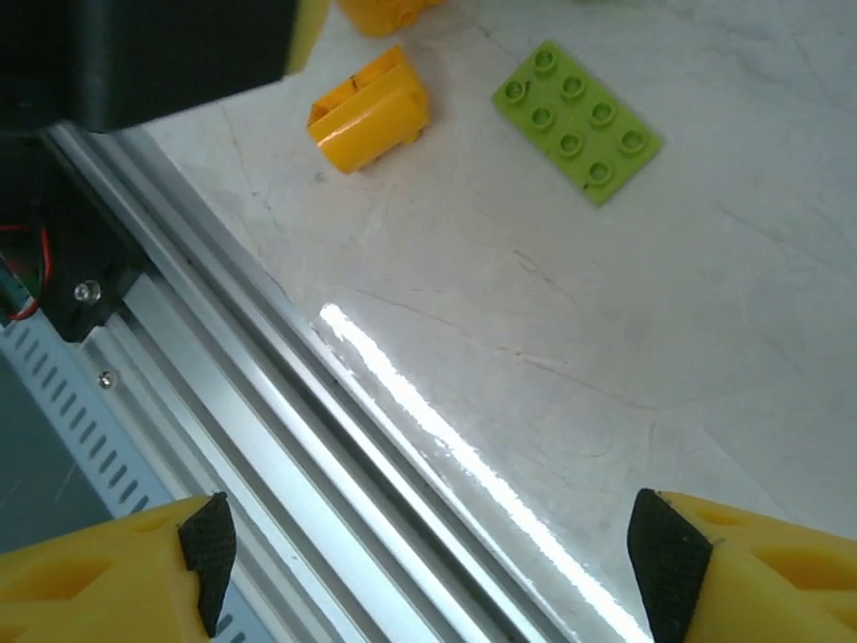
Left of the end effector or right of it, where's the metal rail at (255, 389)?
left

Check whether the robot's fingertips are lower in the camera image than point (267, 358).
yes

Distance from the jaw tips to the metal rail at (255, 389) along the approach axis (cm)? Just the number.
15.4

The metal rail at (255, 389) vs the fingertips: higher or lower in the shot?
higher

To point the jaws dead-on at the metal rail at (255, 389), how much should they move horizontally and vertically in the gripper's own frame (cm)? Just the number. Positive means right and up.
(-8.6, -7.4)

